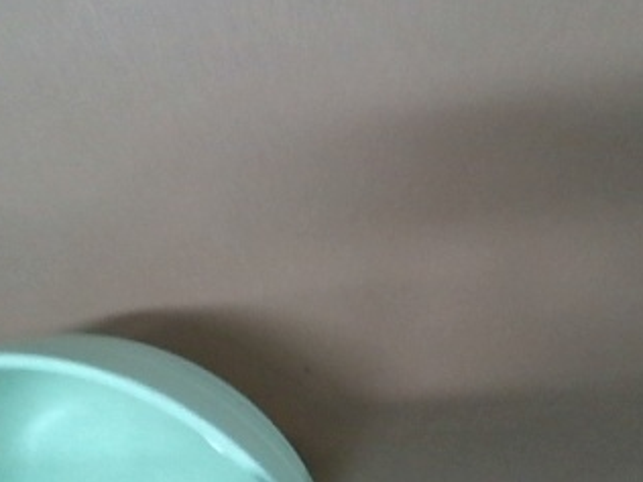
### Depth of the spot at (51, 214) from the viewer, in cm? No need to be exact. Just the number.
21

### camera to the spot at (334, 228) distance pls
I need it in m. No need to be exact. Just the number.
0.20

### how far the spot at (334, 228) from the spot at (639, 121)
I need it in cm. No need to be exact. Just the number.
8

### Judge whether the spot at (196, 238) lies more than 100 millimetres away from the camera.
Yes.

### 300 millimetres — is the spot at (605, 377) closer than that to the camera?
Yes.

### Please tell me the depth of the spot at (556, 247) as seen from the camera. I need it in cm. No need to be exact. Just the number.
19

